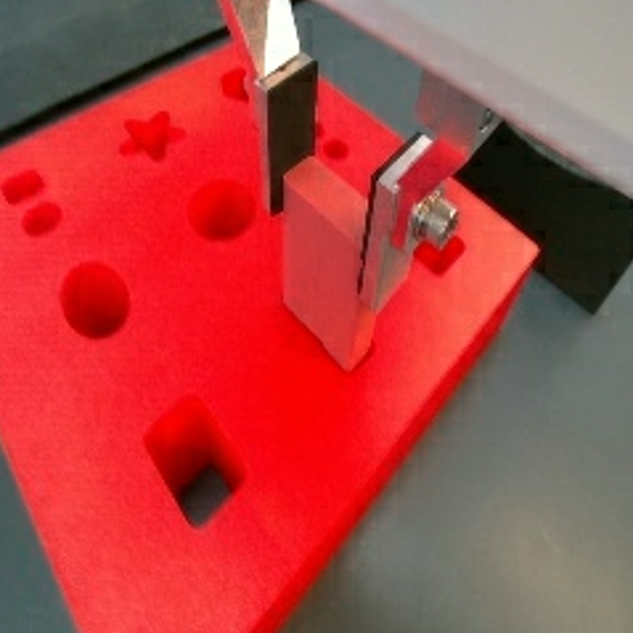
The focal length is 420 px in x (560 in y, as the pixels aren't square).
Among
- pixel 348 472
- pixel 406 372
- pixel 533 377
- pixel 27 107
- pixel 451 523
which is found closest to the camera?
pixel 348 472

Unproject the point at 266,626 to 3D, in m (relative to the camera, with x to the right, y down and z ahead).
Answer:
(-0.017, 0.078, 0.137)

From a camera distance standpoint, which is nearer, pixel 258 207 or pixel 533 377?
pixel 258 207

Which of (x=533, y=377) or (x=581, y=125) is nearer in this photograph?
(x=581, y=125)

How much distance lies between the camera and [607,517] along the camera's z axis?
19.8cm

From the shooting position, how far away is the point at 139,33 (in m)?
0.364

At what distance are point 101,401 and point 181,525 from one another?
49mm

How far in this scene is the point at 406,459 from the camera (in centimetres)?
20.5

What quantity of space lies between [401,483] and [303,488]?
72mm

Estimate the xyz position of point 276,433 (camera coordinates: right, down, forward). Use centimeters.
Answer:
(-1.5, 3.2, 15.3)

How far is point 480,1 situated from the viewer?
0.217 feet

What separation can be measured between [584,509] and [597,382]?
0.063m

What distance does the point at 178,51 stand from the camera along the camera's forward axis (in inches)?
15.45

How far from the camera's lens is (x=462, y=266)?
0.202 metres

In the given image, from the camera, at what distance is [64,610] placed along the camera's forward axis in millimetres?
163

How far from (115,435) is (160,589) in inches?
1.78

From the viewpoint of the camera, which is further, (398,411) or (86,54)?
(86,54)

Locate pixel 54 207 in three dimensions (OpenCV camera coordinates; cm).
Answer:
(-13.2, -4.1, 20.4)

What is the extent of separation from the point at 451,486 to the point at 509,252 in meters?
0.091

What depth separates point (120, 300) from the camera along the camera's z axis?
195mm

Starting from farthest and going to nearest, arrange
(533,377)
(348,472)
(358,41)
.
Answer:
(358,41)
(533,377)
(348,472)

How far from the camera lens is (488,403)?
8.82 inches
